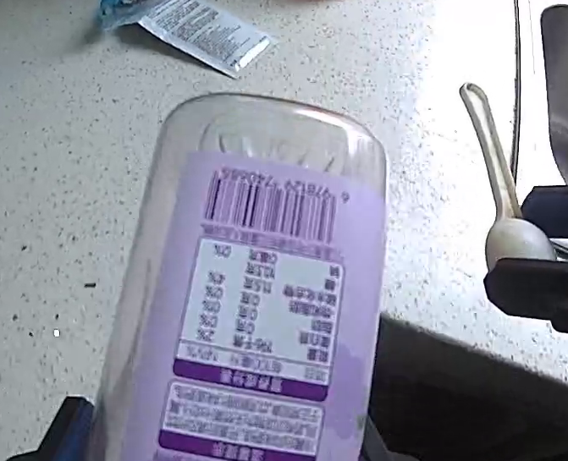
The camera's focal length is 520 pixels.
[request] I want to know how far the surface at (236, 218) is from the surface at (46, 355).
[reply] 21.3 cm
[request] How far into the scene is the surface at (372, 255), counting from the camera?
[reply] 9.0 cm
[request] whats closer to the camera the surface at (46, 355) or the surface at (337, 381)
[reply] the surface at (337, 381)
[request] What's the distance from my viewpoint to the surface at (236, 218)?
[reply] 8.5 cm
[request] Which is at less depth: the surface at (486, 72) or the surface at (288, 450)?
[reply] the surface at (288, 450)
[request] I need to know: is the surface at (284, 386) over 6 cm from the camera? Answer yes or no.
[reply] yes
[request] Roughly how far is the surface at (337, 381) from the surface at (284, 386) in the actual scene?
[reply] 0.9 cm
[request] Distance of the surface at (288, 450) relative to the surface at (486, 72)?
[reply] 39.2 cm
